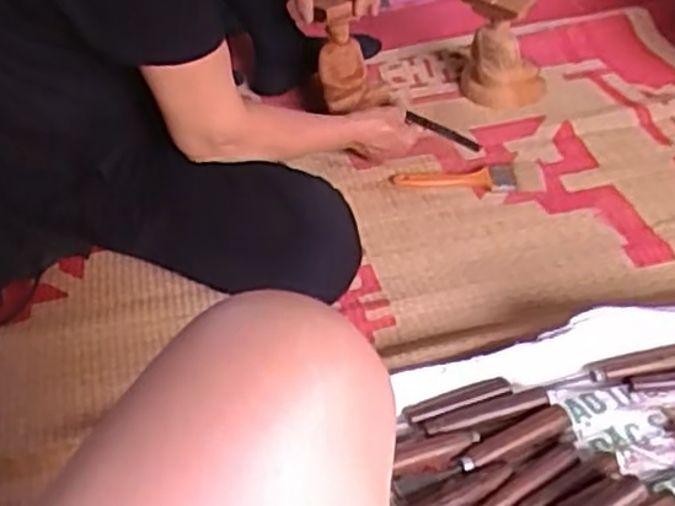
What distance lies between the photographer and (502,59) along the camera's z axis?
1.117m

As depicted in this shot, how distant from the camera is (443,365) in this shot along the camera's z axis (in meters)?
0.791

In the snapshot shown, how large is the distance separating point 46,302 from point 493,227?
54.6cm

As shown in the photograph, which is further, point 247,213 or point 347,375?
point 247,213

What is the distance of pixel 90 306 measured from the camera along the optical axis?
34.04 inches

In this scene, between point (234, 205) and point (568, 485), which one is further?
point (234, 205)

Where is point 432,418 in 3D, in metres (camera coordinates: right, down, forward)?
(0.086, 0.156, 0.783)

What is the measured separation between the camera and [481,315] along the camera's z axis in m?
0.885

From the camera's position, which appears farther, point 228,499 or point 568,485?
point 568,485

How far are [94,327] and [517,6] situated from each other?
26.65 inches

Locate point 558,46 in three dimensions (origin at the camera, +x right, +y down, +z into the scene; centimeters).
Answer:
(33.7, -32.5, 125.4)

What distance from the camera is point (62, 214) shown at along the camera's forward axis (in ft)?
2.855

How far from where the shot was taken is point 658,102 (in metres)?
1.173

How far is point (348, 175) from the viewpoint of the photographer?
104.6 centimetres

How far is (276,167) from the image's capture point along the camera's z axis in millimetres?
852

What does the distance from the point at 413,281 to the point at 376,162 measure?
22.2 centimetres

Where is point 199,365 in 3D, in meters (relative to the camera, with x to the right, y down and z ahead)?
(-0.062, 0.050, 0.346)

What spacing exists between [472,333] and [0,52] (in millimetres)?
569

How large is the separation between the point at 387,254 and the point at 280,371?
61.6cm

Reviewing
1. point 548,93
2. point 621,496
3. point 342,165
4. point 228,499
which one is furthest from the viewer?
point 548,93

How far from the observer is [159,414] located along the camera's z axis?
1.110 feet

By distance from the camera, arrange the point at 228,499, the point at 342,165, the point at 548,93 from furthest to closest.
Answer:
the point at 548,93
the point at 342,165
the point at 228,499

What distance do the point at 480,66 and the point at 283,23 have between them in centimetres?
29.4
